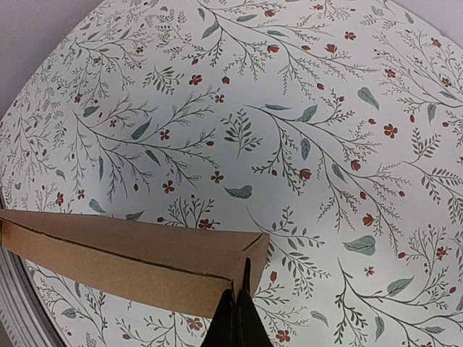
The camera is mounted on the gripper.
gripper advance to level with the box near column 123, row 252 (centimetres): 1.4
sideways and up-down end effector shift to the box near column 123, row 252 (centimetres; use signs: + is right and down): [-5.1, -1.1]
